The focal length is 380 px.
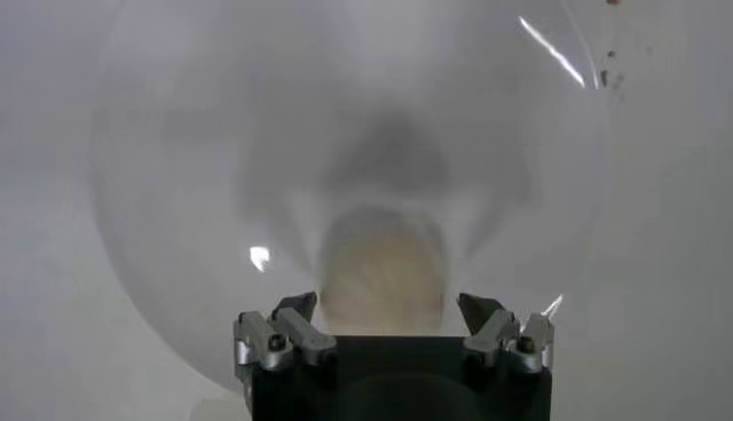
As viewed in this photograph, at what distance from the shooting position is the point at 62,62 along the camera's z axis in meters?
0.23

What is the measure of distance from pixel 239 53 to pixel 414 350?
19.9cm

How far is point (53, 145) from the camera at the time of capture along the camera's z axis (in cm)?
22.9

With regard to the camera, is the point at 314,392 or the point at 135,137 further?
the point at 135,137

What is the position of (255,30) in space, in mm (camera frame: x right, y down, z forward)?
(-71, -112, 230)

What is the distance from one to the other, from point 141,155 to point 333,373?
179 millimetres

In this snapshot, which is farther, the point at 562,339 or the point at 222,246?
the point at 562,339

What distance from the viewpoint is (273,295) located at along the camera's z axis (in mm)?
252

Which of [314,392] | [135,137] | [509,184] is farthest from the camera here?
[509,184]

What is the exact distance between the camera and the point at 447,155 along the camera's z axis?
0.26m

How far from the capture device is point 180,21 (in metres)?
0.22

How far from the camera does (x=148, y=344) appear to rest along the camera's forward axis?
0.25 meters

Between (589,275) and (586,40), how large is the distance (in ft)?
0.56

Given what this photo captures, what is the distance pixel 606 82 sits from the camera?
0.27 m

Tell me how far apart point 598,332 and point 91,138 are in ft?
1.22

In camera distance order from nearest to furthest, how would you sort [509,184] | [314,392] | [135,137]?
1. [314,392]
2. [135,137]
3. [509,184]

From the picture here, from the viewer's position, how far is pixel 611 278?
0.28 meters

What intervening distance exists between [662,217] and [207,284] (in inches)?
13.18

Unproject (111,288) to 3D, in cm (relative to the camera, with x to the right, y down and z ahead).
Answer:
(-16.7, 5.0, 24.0)

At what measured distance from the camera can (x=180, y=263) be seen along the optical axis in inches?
9.47

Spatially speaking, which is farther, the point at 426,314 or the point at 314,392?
the point at 426,314

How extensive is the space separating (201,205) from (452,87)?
183 mm

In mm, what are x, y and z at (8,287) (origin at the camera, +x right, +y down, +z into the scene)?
(-226, 47, 233)
